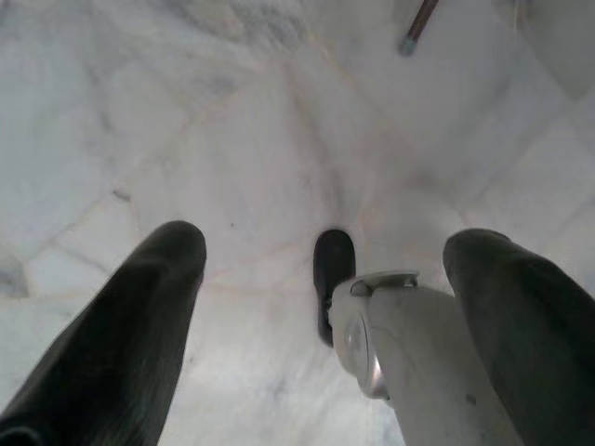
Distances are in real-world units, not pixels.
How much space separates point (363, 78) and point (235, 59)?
0.21 meters

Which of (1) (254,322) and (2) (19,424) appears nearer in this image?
(2) (19,424)

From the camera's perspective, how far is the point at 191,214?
612mm

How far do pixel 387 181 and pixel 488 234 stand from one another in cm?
53.7

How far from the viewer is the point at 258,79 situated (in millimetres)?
619

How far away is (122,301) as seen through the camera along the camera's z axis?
66mm

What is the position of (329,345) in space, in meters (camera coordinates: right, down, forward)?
(0.044, 0.200, 0.612)

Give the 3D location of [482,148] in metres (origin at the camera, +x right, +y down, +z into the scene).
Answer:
(0.300, -0.123, 0.633)

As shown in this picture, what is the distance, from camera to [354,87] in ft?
2.05

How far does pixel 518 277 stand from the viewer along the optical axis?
0.07 m

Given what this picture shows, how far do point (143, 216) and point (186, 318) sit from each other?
1.882 feet

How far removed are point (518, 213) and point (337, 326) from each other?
448mm

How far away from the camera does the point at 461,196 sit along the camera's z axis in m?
0.63

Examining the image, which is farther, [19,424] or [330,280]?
[330,280]

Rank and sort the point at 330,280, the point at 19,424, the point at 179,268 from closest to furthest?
the point at 19,424, the point at 179,268, the point at 330,280

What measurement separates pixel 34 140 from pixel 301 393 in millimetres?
596

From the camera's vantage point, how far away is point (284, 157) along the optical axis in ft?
2.03

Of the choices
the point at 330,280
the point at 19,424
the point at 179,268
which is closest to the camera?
the point at 19,424

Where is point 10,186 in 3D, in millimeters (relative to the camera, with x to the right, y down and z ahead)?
(-472, -57, 606)

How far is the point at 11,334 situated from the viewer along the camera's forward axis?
0.60 meters

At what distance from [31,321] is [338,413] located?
0.52m

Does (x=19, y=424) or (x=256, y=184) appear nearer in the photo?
(x=19, y=424)

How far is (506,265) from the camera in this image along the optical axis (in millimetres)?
79
